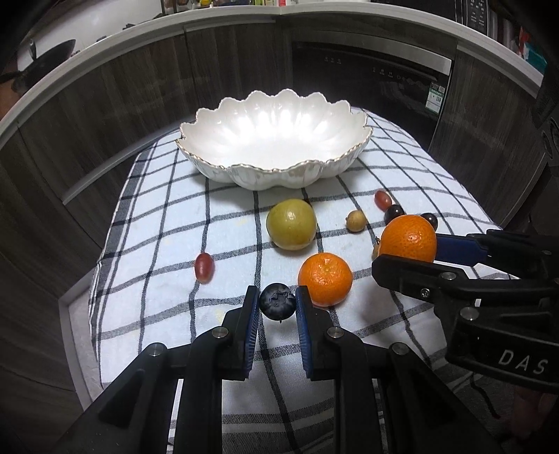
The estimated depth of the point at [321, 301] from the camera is 159 mm.
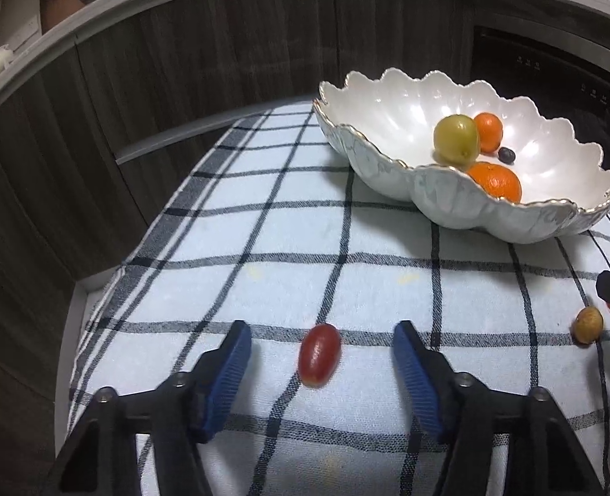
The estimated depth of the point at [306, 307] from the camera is 149 mm.
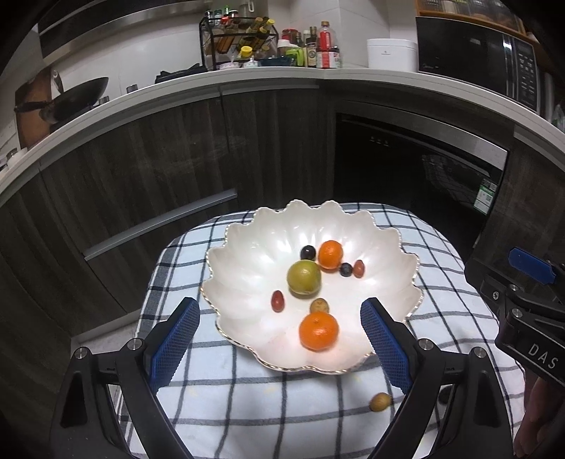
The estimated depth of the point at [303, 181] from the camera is 843 mm.
